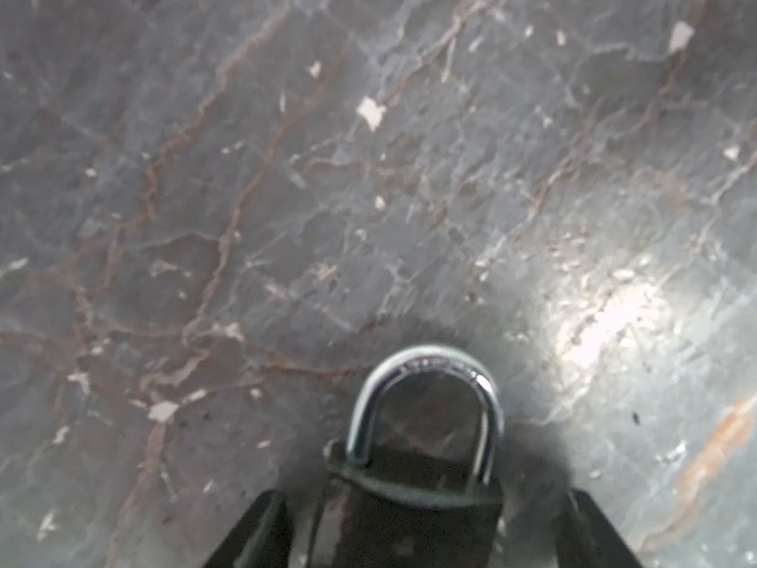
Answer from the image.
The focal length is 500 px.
### how far is the hand from the black padlock seen at (398,557) at the finger tips
Answer in centimetres.
1.0

